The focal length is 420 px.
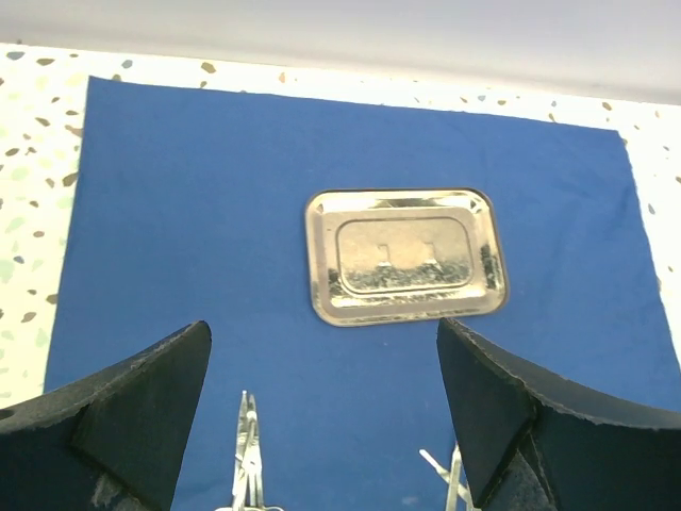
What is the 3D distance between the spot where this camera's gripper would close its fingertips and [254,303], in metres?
0.322

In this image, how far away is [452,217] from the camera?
0.532m

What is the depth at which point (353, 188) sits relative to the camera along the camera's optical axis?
0.514 metres

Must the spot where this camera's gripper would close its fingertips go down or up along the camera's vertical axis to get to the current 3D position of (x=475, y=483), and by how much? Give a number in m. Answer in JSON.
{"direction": "down", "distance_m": 0.036}

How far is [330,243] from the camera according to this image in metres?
0.490

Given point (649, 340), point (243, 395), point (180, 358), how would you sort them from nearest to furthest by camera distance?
point (180, 358) < point (243, 395) < point (649, 340)

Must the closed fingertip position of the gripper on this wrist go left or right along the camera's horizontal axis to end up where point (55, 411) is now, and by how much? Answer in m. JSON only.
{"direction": "left", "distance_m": 0.045}

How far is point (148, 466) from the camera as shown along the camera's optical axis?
9.9cm

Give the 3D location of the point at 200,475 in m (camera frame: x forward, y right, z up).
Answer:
(0.398, -0.142, -0.210)

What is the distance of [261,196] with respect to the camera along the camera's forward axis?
1.609 ft

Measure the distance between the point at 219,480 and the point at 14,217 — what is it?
1.136 feet

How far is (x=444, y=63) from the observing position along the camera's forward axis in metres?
0.578

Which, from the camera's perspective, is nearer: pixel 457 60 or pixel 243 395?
pixel 243 395

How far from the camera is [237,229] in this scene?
47.4 centimetres

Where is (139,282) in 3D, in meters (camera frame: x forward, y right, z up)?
(0.438, -0.220, -0.025)

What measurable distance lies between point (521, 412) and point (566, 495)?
17 mm

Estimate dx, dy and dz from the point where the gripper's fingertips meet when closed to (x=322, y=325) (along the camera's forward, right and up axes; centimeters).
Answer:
(31.4, -1.9, -4.9)

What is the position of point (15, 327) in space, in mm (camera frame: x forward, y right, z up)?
(405, -328, -68)

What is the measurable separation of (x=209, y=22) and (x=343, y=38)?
0.537 ft

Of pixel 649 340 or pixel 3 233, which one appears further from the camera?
pixel 649 340

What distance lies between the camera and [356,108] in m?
0.552

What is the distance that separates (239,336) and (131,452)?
36.0 centimetres

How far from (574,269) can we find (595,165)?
0.176m

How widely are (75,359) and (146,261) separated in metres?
0.117

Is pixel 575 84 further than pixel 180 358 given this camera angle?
Yes

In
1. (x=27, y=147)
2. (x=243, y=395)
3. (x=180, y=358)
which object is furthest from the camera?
(x=27, y=147)

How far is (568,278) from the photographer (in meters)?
0.542
